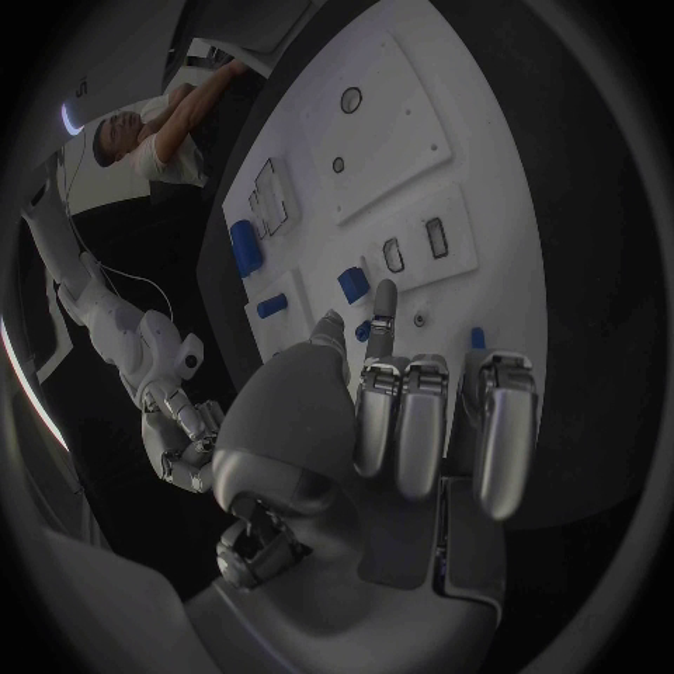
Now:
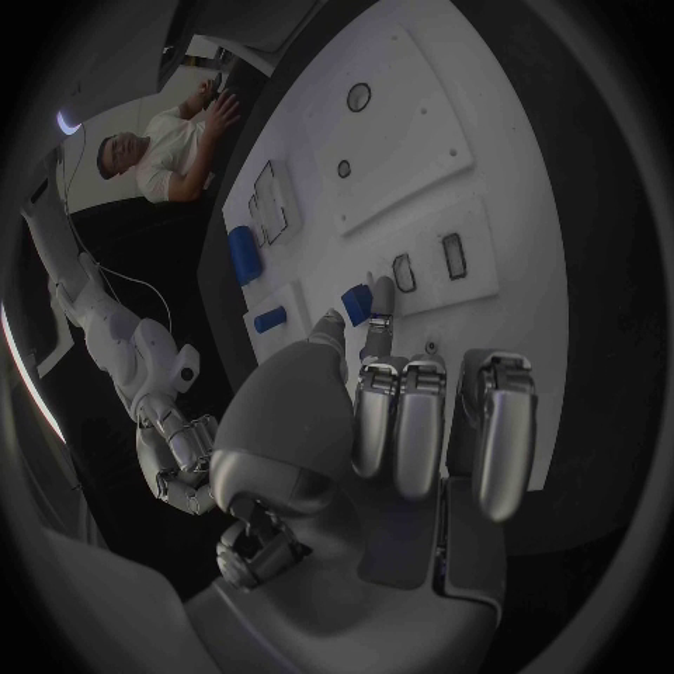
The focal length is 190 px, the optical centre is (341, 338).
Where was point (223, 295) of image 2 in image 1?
[224, 289]
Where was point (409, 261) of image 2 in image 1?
[397, 245]
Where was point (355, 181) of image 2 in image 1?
[349, 176]
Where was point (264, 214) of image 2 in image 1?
[265, 208]
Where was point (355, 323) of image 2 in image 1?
[351, 301]
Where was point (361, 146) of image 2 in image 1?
[353, 144]
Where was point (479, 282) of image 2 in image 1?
[460, 260]
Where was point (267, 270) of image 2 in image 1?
[267, 260]
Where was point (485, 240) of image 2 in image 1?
[463, 222]
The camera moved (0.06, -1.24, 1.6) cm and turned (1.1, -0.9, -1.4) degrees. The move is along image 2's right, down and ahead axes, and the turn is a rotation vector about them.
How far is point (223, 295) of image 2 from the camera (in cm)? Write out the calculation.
Match in image 1: (224, 289)
Lens distortion: too large to triangulate
Depth ≈ 36.3 cm
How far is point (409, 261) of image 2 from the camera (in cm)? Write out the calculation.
Match in image 1: (397, 245)
Lens distortion: too large to triangulate
Depth ≈ 12.6 cm
